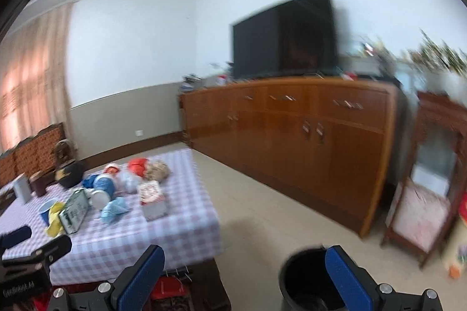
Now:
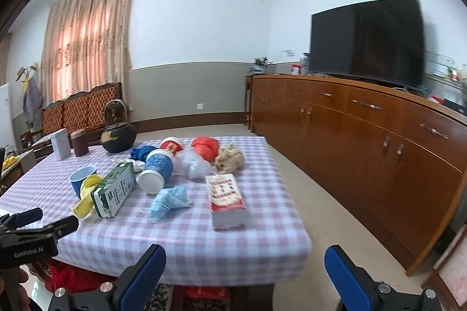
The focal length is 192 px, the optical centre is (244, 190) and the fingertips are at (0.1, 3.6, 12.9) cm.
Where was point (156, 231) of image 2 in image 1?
[107, 231]
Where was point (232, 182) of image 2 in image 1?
[156, 186]
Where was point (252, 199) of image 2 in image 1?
[174, 195]
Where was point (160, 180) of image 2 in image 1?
[107, 197]
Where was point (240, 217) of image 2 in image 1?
[162, 207]
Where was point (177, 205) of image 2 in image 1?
[120, 211]
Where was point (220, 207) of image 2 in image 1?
[147, 203]
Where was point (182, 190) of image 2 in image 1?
[122, 200]
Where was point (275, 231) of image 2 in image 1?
[190, 212]
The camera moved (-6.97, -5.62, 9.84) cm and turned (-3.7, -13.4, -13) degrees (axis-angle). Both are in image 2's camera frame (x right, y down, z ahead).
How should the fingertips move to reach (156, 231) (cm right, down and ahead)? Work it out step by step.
Same point in image 1: (107, 231)
Lens distortion: large, but it has little effect on this depth
Without the rotation = (107, 231) rotated by (3.7, 13.4, 13) degrees = (163, 191)
Disparity in y = 191 - 231 = -40 px
Pixels from centre = 191 - 190 = 1 px
Depth = (focal length * move down - pixels from centre * move ahead) / disparity = (192 * (-5.62) - 1 * 9.84) / (-40) = (-1079.04 - 9.84) / (-40) = -1088.88 / (-40) = 27.2 cm
Right of the camera: about -13.8 cm
Down from the camera: about 6.4 cm
Offset = (right, down, depth) - fingertips = (-13.8, 6.4, 27.2) - (0.1, 3.6, 12.9) = (-13.9, 2.8, 14.3) cm
Between the fingers? no
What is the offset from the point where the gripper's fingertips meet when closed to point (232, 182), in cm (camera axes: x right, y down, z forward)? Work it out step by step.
Same point in image 1: (156, 186)
Lens distortion: too large to triangulate
Estimated depth: about 32.7 cm
Right of the camera = (x - centre x) * depth / focal length = (232 - 244) * 32.7 / 192 = -2.0 cm
Down from the camera = (y - centre y) * depth / focal length = (182 - 190) * 32.7 / 192 = -1.4 cm
Offset = (right, down, depth) - fingertips = (-2.0, -1.4, 32.7) - (0.1, 3.6, 12.9) = (-2.1, -5.0, 19.8) cm
Between the fingers? no
